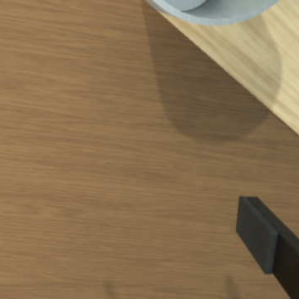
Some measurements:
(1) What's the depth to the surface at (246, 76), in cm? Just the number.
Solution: 23.7
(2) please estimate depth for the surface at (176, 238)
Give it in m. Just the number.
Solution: 0.276
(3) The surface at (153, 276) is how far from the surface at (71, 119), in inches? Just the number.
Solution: 6.5
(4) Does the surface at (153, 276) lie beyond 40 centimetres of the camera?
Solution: No
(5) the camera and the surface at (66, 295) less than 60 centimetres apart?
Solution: Yes
